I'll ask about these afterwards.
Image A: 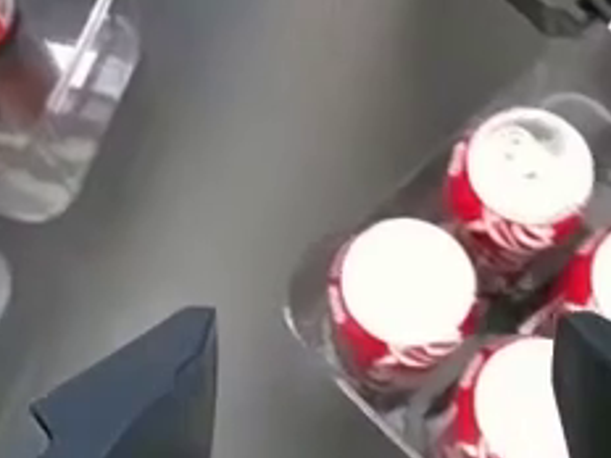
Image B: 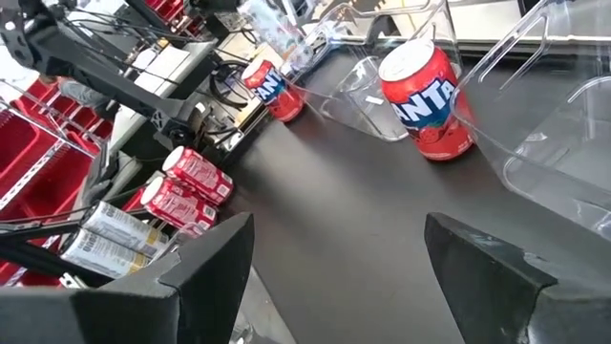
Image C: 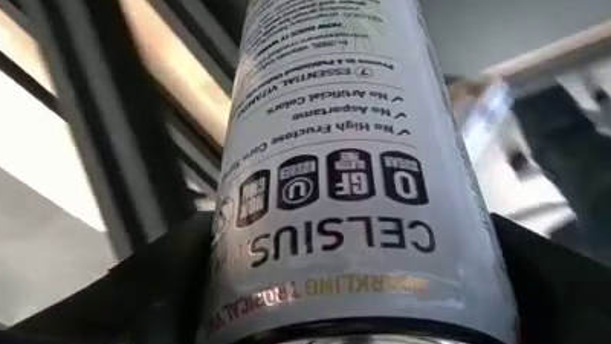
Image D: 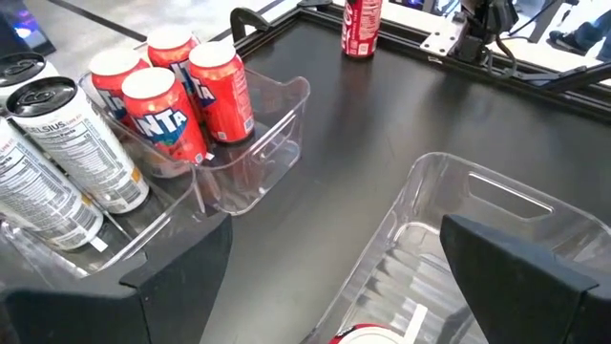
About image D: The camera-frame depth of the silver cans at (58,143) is 0.27 m.
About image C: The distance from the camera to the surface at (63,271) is 1.99 m.
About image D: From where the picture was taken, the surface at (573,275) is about 0.06 m away.
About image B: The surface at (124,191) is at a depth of 0.94 m.
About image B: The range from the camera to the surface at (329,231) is 0.40 m.
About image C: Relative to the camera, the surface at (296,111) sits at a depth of 0.09 m.
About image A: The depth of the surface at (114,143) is 0.52 m.
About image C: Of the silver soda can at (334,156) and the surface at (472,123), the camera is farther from the surface at (472,123).
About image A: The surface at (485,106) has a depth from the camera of 0.53 m.
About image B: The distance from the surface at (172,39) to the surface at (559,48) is 1.33 m.
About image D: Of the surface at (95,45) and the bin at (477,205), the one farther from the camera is the surface at (95,45).
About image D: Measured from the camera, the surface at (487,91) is 0.53 m away.
